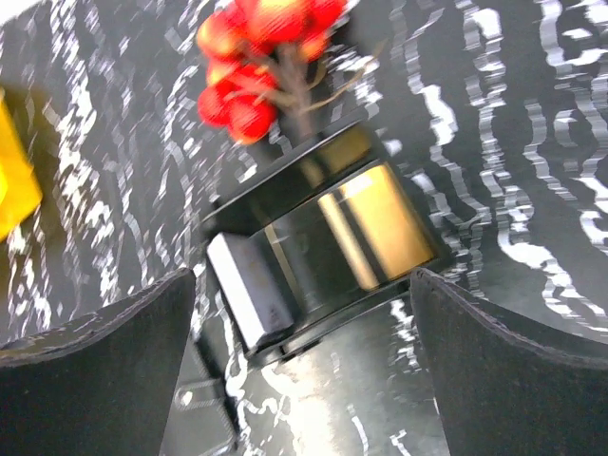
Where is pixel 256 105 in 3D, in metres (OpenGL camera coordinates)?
(-0.042, 0.104, -0.307)

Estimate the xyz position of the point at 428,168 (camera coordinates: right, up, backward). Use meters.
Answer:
(0.097, 0.051, -0.296)

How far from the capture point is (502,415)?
3.20 inches

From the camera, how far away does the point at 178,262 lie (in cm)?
36.5

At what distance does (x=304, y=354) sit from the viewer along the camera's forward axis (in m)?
0.312

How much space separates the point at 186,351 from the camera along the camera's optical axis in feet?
1.124

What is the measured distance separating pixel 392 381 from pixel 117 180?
0.344 m

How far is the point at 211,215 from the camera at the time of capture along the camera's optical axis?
0.881 ft

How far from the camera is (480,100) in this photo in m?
0.289

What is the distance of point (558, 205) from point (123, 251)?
15.59 inches

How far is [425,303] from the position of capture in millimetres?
133

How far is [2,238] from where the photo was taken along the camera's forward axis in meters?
0.454

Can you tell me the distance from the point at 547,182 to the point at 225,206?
233 mm

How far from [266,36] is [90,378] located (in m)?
0.276

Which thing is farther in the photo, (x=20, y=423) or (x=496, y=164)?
(x=496, y=164)

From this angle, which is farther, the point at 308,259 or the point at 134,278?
the point at 134,278

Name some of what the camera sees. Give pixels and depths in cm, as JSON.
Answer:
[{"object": "black open-topped tray", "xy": [285, 204], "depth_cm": 31.0}, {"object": "pale grey block", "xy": [249, 290], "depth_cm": 27.8}]

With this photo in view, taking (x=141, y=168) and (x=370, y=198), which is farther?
(x=141, y=168)
